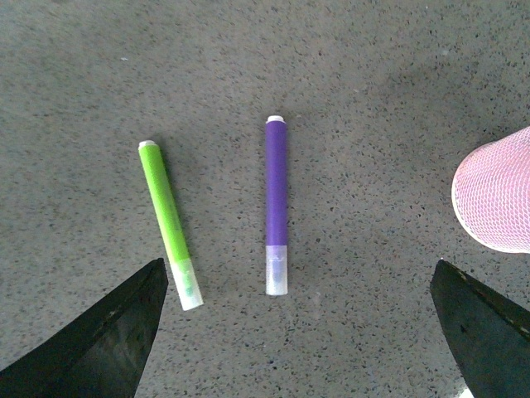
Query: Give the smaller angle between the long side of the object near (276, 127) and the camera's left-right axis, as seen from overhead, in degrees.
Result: 90
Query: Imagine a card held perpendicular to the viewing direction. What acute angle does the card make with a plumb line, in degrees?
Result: 80
